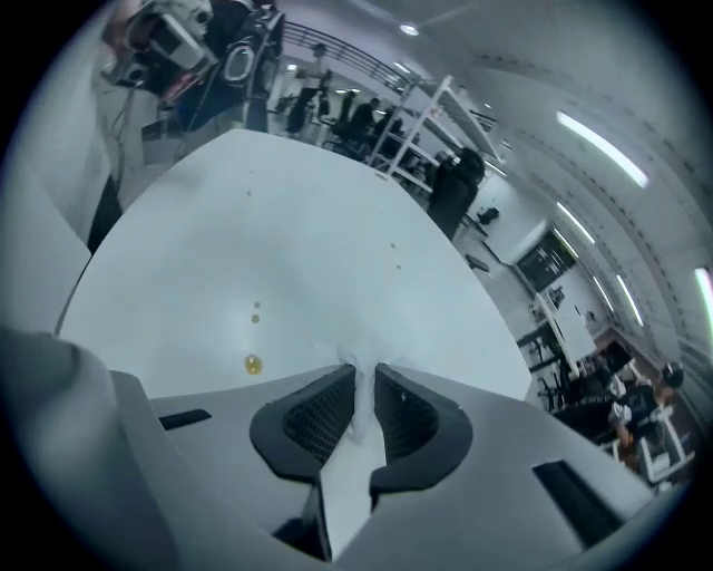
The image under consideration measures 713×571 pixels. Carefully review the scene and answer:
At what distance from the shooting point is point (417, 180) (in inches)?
84.97

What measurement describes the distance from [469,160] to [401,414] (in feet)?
3.65

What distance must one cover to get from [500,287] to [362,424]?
14.668 feet

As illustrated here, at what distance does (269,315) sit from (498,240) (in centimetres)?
657.3

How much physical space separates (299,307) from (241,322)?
44 mm

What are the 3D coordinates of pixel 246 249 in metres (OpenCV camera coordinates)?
(-0.106, -0.031, 0.133)

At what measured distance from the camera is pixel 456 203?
0.79 m

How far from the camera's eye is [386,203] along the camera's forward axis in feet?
1.20

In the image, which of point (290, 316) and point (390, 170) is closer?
point (290, 316)

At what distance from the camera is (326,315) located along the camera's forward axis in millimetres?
132

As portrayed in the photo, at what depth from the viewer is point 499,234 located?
4.58m

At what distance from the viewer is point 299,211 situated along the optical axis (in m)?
0.20

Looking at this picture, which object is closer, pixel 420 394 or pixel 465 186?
pixel 420 394

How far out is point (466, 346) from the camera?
0.606ft

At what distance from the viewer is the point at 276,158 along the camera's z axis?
11.13 inches

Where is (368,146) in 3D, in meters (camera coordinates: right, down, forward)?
(0.079, -2.548, 2.623)

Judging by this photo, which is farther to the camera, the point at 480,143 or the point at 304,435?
the point at 480,143
